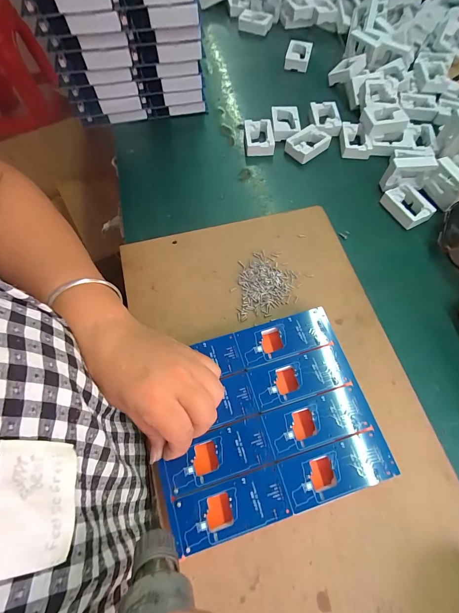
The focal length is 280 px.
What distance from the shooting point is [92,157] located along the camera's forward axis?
44.96 inches

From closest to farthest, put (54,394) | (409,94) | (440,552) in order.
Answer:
1. (54,394)
2. (440,552)
3. (409,94)

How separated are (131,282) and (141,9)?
30.3 cm

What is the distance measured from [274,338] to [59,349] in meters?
0.196

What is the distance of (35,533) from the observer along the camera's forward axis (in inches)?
5.24

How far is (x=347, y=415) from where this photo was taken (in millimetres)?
247

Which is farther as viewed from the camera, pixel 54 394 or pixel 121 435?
pixel 121 435

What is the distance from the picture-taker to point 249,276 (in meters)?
0.330

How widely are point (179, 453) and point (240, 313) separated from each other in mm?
152

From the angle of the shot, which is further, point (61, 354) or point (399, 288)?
point (399, 288)

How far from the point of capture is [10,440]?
143 mm

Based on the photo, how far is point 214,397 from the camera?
22.6 cm

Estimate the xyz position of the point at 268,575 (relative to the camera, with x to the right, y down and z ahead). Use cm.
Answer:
(3.1, 21.5, 21.3)

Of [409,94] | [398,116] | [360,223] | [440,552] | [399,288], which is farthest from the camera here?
[409,94]

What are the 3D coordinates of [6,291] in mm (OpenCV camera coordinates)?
(-136, -8, 178)

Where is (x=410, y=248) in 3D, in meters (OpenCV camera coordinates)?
(0.226, -0.069, 0.354)

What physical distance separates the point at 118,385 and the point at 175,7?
0.421 m

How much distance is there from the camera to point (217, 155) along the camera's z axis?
1.378ft

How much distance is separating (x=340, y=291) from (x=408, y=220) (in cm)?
13.8

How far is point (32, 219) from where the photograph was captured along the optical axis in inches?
9.96

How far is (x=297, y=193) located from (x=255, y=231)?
9.0 cm

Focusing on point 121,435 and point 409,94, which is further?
point 409,94

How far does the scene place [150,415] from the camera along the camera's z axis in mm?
199
